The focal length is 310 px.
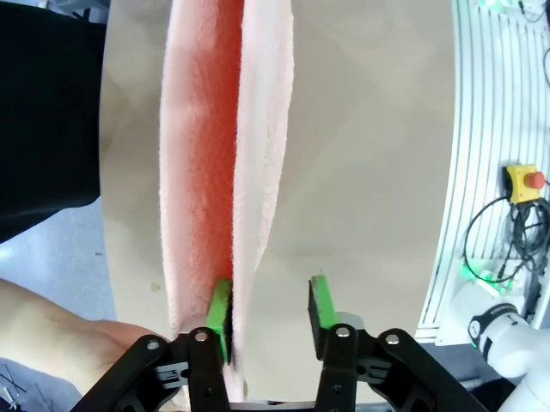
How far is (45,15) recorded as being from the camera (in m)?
0.316

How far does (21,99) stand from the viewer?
0.996ft

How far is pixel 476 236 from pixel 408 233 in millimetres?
276

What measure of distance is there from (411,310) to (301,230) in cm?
25.7

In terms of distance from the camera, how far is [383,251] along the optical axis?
19.35 inches

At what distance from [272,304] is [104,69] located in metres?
0.514

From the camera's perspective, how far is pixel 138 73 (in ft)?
1.480

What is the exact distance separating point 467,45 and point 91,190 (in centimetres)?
82.8

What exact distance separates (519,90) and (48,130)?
935mm

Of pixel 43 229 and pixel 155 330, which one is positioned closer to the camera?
pixel 155 330

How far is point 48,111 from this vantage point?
1.184 feet

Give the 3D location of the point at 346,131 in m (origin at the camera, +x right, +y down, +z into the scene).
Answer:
(0.110, -0.120, 0.452)

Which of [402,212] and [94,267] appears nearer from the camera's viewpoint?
[402,212]

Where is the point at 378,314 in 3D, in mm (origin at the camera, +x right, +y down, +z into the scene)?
(188, 186, 519)

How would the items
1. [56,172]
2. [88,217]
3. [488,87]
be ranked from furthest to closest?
[88,217]
[488,87]
[56,172]

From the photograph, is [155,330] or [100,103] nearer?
[100,103]

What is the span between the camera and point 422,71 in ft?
1.371

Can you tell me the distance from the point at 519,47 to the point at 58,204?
1021 millimetres

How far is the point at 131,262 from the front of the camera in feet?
1.746

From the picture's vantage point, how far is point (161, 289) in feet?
1.776

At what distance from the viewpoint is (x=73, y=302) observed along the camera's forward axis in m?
1.660

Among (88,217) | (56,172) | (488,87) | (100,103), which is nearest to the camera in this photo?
(56,172)

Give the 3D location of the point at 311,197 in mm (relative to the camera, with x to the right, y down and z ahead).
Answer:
(58, -21, 479)
